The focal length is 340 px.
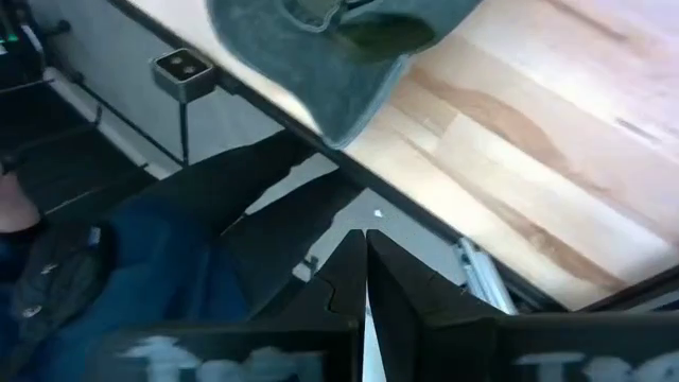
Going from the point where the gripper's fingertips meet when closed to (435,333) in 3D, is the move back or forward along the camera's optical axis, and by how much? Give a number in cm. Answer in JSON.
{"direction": "back", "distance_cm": 5.6}

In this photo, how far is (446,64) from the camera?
0.784 ft

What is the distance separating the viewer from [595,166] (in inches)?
8.79

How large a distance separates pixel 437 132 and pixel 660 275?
0.603 feet

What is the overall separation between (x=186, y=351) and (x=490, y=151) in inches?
10.30

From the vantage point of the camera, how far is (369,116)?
227 millimetres

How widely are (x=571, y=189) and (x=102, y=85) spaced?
9.966 ft

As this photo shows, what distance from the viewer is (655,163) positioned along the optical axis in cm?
20.6

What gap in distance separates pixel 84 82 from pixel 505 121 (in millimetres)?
3245

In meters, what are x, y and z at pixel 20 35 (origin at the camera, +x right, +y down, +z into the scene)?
(-2.250, -1.099, 2.426)

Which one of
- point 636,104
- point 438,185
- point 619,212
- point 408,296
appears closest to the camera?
point 408,296

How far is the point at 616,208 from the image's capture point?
0.23 m

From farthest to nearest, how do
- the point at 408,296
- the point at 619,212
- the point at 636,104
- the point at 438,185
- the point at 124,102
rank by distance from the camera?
the point at 124,102 > the point at 438,185 > the point at 619,212 > the point at 636,104 > the point at 408,296

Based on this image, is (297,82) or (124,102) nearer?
(297,82)

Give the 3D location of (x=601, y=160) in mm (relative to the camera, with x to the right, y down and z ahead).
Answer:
(170, -19, 220)

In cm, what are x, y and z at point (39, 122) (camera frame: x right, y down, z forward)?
(-231.4, -52.7, 264.7)

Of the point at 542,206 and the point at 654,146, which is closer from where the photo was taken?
the point at 654,146

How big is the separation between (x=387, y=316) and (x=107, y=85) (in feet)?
9.86

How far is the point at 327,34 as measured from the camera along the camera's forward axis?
0.25 m

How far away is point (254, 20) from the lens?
273 mm

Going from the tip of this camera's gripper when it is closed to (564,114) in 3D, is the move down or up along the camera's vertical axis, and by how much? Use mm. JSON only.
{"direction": "up", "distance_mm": 67}

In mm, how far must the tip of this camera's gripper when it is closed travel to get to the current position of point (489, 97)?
178

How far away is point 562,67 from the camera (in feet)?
0.67

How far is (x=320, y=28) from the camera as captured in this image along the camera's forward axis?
9.87 inches

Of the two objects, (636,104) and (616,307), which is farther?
(616,307)

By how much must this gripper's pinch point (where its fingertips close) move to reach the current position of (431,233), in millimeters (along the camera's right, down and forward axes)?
(80, 23, 223)

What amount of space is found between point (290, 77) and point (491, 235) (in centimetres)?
22.4
